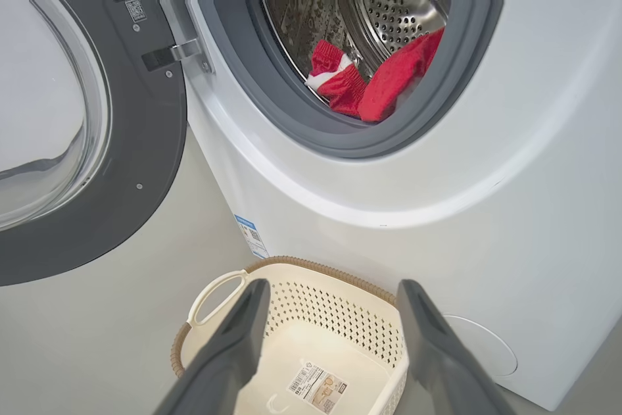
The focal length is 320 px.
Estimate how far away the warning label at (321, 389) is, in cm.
47.7
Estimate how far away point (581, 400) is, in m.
0.38
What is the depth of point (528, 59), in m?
0.20
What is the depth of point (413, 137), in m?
0.29
